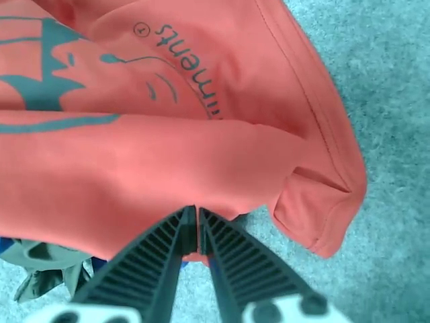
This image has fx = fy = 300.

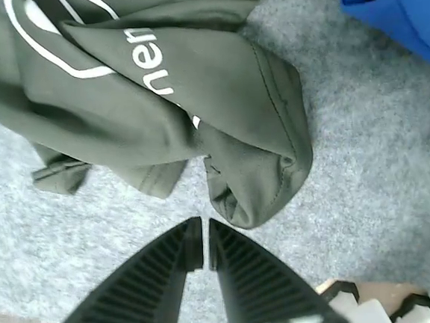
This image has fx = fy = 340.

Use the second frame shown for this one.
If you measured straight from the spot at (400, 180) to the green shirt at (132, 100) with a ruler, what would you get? 17.2 cm
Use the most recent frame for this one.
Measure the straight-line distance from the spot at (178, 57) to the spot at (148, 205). 10.4 cm
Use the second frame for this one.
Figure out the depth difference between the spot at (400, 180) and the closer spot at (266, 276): 12.0 cm
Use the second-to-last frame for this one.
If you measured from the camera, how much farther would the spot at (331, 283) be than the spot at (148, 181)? 8.6 cm
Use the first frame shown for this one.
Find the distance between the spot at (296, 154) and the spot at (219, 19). 10.8 cm
